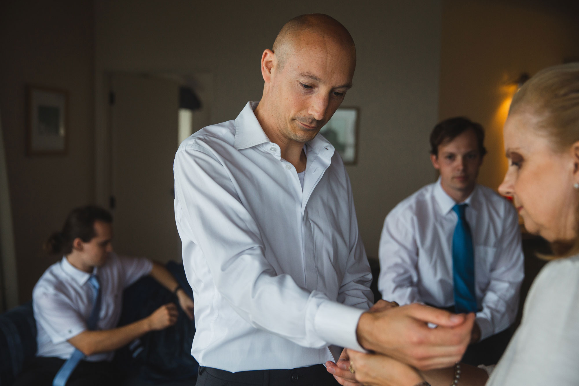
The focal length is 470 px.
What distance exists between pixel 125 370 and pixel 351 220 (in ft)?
6.57

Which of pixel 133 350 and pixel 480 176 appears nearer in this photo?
pixel 133 350

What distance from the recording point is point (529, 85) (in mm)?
901

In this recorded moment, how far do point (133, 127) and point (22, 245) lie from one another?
1789 mm

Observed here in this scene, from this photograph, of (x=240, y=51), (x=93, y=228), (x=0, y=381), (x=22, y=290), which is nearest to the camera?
(x=0, y=381)

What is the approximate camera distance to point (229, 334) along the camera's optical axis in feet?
3.99

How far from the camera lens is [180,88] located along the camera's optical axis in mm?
5328

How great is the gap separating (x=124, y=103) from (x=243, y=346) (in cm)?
470

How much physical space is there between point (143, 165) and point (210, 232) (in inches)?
177

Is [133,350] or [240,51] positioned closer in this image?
[133,350]

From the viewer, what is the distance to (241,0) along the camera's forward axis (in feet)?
16.5

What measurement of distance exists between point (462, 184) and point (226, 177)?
1.75 meters

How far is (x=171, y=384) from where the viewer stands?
265 cm

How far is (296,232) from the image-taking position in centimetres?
133

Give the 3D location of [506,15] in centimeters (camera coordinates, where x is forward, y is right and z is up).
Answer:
(582, 270, 221)

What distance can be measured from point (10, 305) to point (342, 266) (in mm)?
3102

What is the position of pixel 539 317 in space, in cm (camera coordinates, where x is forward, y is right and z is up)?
(74, 40, -20)

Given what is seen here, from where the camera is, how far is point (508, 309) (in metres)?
2.46

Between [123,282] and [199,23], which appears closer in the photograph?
[123,282]

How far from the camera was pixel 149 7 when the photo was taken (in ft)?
17.0

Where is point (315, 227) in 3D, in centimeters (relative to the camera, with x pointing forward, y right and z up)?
(137, 8, -10)

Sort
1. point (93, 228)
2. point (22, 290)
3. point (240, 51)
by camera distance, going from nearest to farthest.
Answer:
1. point (93, 228)
2. point (22, 290)
3. point (240, 51)

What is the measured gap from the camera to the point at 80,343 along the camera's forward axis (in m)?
2.54
